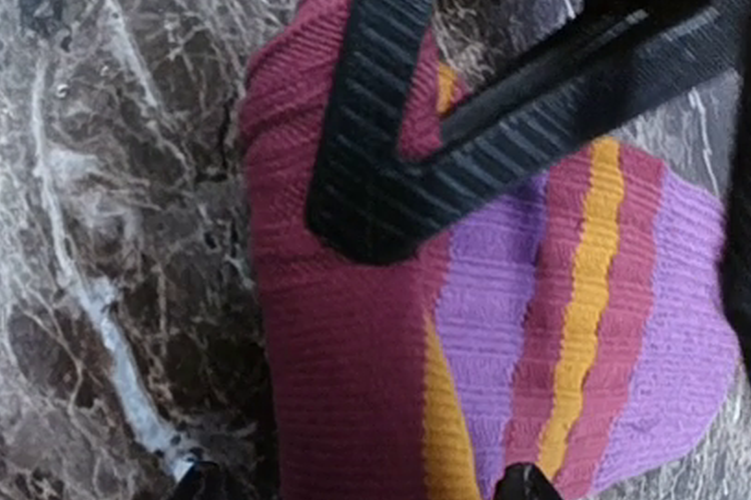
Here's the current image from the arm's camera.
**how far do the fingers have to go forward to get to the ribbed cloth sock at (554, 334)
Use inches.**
1.8 in.

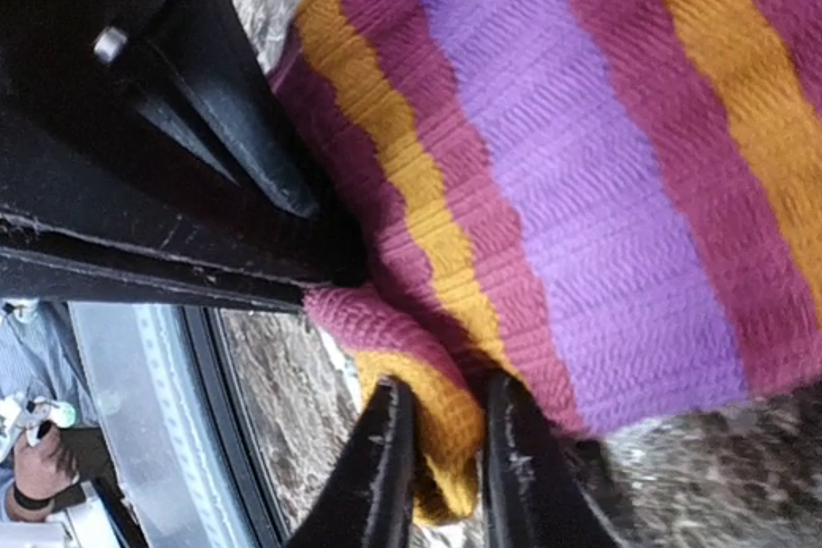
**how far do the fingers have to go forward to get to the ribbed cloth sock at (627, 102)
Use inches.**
0.4 in.

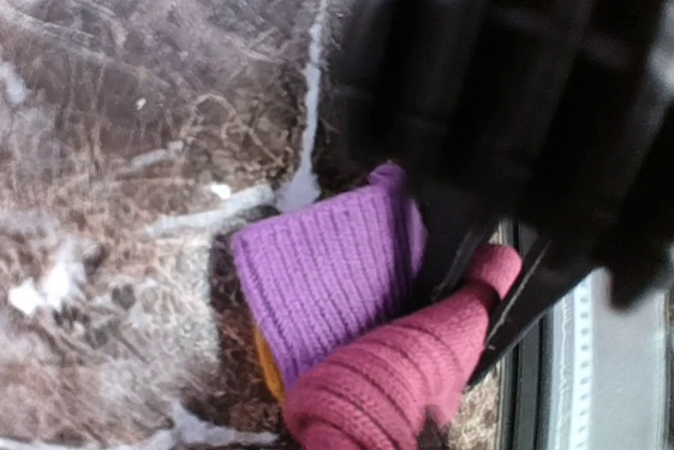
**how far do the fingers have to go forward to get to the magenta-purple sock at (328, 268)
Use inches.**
0.8 in.

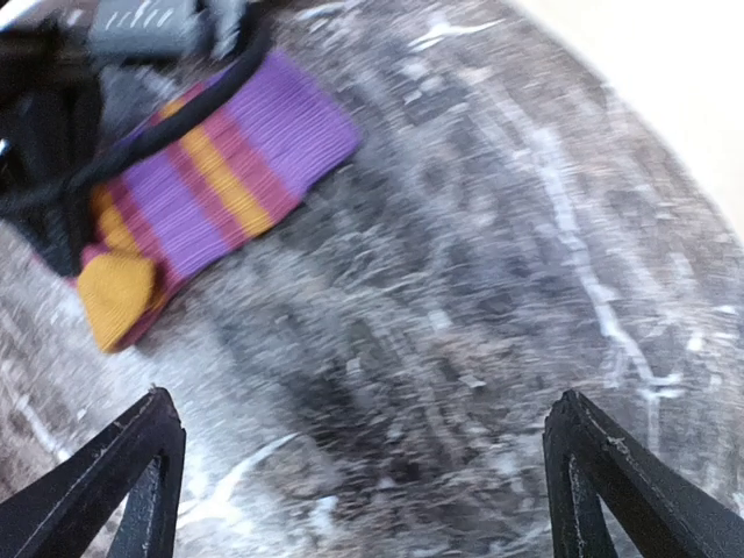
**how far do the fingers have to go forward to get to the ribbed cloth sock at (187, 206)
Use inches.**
3.7 in.

